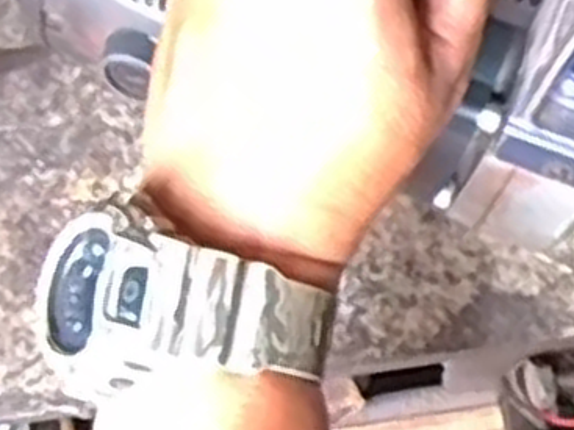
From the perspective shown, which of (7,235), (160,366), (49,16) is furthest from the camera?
(7,235)

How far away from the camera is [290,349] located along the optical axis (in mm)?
282

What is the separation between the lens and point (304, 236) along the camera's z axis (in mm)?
292

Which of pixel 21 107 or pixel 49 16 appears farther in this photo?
pixel 21 107

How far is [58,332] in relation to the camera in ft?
0.952

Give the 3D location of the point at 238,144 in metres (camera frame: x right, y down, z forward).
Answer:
(-0.012, -0.018, 0.293)

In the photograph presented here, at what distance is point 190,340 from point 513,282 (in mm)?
199

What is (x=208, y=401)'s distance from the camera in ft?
0.892

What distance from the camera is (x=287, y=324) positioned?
0.282 meters

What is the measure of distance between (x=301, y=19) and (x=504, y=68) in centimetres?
11.8

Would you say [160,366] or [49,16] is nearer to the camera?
[160,366]

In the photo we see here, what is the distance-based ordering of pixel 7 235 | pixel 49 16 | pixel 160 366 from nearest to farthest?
1. pixel 160 366
2. pixel 49 16
3. pixel 7 235

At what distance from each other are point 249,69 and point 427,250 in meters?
0.172

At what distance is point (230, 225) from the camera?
29.2 cm

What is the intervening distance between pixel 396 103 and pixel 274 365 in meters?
0.071

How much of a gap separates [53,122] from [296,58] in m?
0.199

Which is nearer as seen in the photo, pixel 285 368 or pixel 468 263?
pixel 285 368

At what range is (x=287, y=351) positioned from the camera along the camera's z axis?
28.1cm

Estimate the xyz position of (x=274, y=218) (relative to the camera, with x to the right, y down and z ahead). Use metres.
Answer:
(-0.003, 0.001, 0.291)

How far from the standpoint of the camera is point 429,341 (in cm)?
42.8

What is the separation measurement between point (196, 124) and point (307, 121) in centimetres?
3.0

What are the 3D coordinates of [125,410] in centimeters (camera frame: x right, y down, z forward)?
(-4.0, 4.8, 28.0)

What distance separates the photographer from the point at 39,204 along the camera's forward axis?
0.445 meters
